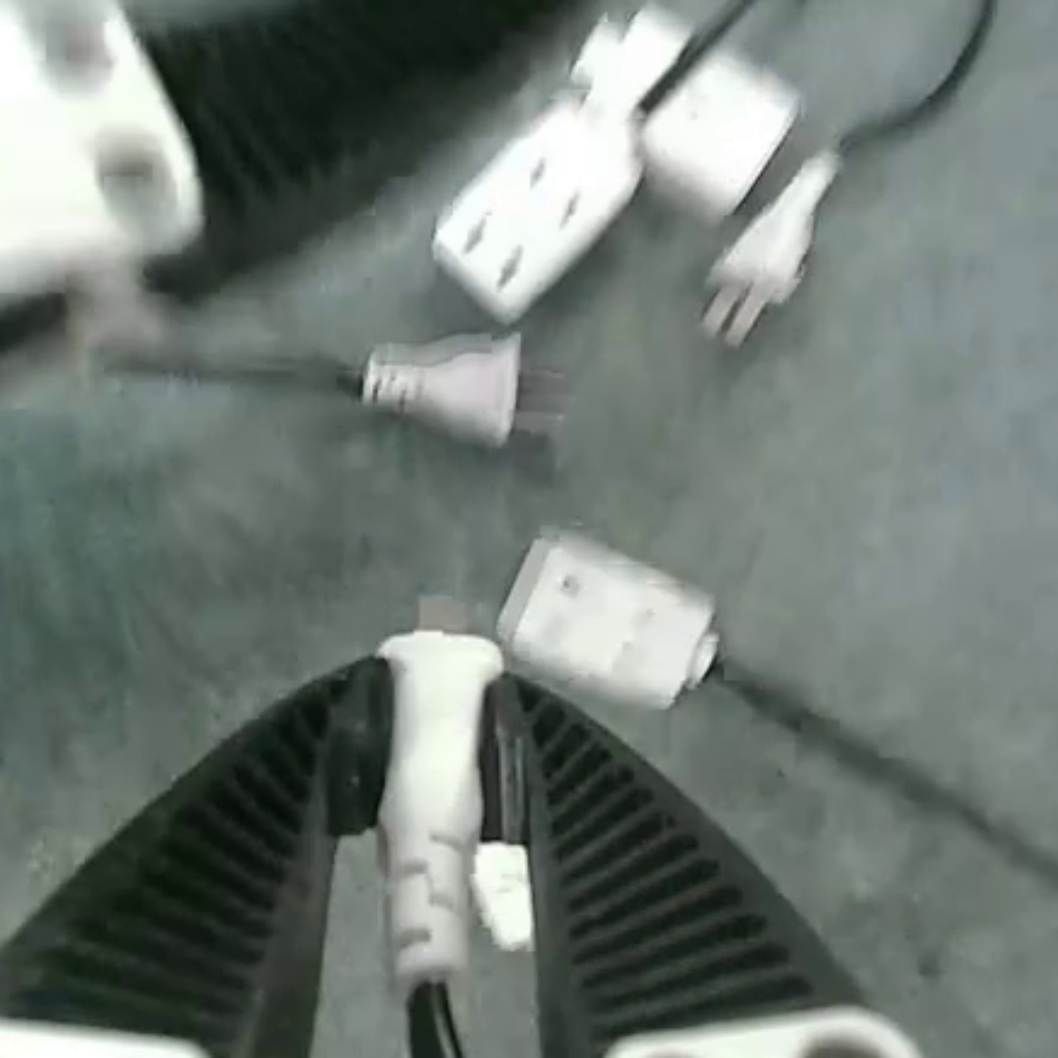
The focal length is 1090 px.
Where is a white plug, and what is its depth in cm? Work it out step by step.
Location: (543, 204)
Opposite edges: (461, 284), (623, 121)
Apparent size = √((623 - 461)² + (284 - 121)²) = 230 px
True size ≈ 6.5 cm
Depth = focal length × true size / apparent size = 1090 × 6.5 / 230 = 30.8 cm
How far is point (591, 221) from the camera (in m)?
0.290
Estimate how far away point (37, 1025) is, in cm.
7.4
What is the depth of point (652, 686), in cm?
29.3
